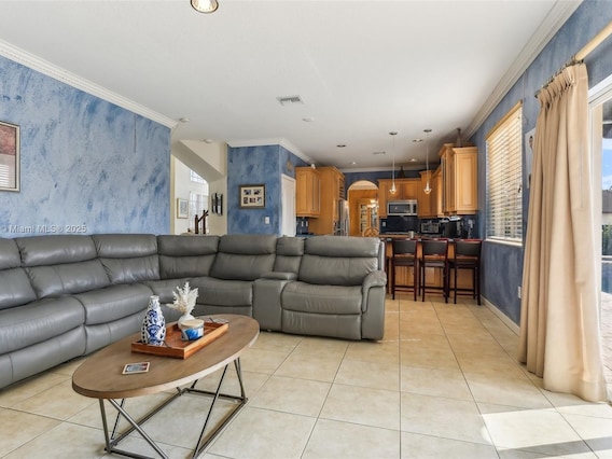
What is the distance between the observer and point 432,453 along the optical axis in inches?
66.1

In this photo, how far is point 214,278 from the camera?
4.02 metres

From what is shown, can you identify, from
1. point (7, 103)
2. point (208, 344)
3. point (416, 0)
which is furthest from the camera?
point (7, 103)

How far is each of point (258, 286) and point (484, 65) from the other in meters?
3.11

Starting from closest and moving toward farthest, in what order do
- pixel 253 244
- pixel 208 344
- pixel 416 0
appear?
pixel 208 344 → pixel 416 0 → pixel 253 244

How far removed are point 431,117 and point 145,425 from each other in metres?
4.89

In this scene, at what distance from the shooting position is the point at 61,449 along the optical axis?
165 centimetres

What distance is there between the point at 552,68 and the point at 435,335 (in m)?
2.50

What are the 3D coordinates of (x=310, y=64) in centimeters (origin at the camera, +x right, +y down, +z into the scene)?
(4, -157, 325)

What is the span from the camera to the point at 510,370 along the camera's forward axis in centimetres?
265

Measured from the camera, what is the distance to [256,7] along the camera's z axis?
93.2 inches

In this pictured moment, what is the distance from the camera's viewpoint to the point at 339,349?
10.1 ft

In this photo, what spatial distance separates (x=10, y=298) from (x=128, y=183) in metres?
2.12

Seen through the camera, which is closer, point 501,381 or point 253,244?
point 501,381

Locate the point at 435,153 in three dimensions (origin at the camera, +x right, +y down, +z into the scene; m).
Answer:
(2.72, -1.60, 7.29)

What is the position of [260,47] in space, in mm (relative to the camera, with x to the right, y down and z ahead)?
(-398, -1563, 2926)

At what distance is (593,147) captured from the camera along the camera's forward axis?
7.69ft

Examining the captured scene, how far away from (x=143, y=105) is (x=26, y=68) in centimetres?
137

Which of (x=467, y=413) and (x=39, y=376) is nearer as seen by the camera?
(x=467, y=413)

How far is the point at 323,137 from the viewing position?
6016 mm

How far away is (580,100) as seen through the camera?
2.14 meters

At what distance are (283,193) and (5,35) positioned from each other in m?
4.34

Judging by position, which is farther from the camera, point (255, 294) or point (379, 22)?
point (255, 294)
